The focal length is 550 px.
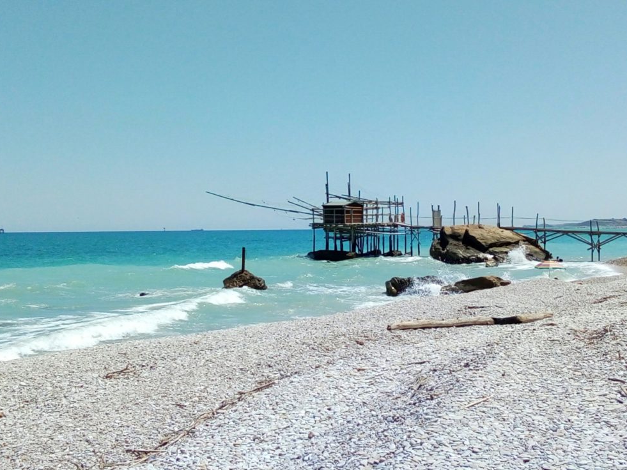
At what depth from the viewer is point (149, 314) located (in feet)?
58.4

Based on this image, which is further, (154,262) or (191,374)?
(154,262)

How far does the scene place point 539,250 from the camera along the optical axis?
41651mm

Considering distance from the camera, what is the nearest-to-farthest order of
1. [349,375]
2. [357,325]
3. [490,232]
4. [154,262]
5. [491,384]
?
1. [491,384]
2. [349,375]
3. [357,325]
4. [490,232]
5. [154,262]

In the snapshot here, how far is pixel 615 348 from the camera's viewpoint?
778 centimetres

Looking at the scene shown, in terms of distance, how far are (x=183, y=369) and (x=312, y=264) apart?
117 feet

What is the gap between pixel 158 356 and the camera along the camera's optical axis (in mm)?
10256

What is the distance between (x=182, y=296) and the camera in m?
25.8

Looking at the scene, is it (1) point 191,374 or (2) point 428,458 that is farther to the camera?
(1) point 191,374

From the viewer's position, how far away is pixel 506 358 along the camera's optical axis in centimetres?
765

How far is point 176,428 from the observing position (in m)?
6.77

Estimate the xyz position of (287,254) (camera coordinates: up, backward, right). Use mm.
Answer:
(-2385, -67224, -3201)

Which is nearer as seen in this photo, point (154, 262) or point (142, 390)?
point (142, 390)

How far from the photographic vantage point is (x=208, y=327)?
16.4 metres

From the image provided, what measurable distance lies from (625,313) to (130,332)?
12288mm

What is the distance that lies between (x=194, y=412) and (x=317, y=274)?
28.7 metres

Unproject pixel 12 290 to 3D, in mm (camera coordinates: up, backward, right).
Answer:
(-2870, -28146, -15431)

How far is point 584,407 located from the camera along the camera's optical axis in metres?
5.88

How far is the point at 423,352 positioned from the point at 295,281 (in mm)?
23340

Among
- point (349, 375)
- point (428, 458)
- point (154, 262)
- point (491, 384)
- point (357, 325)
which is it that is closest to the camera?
point (428, 458)

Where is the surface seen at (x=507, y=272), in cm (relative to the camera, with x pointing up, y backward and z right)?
(-222, -3226, 1132)

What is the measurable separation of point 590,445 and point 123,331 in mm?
13250

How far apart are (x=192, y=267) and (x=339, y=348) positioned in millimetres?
35850
